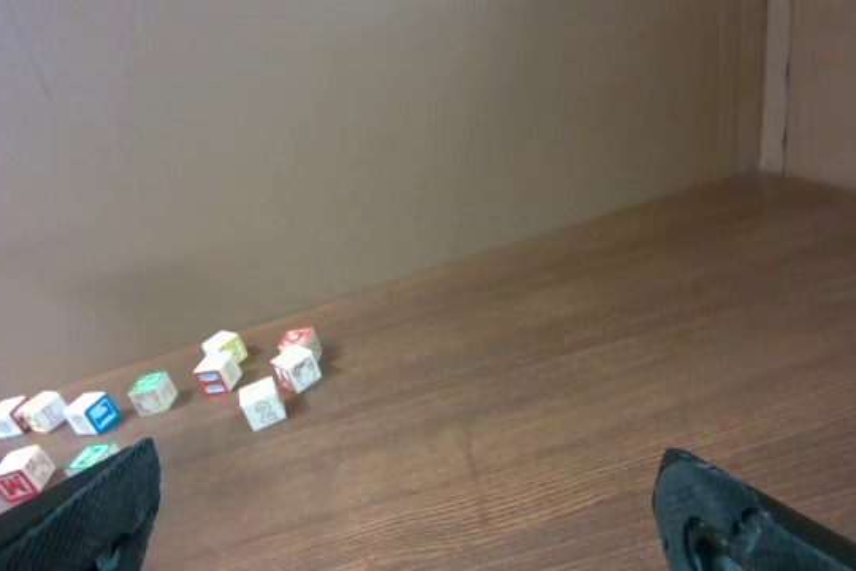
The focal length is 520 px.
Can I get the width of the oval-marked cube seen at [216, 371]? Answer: About 4.0 centimeters
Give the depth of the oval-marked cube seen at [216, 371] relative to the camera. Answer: About 49.9 centimeters
